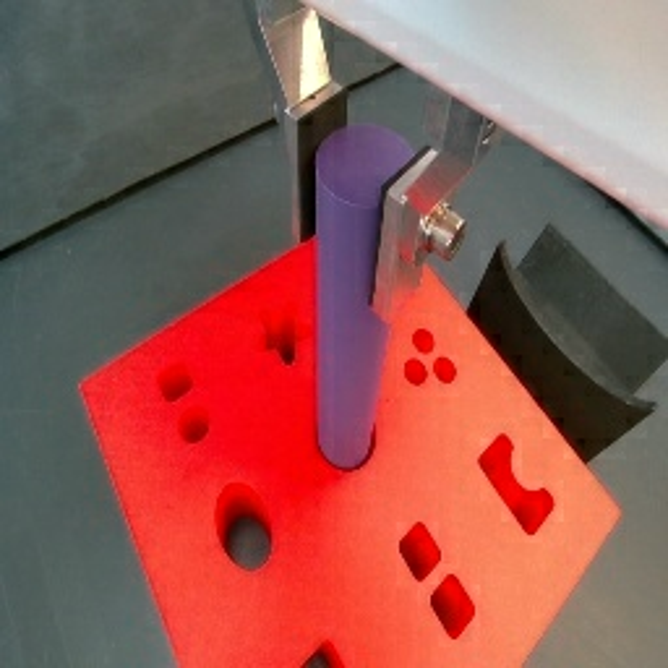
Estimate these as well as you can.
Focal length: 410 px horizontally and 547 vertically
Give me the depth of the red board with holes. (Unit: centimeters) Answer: 22.3 cm.
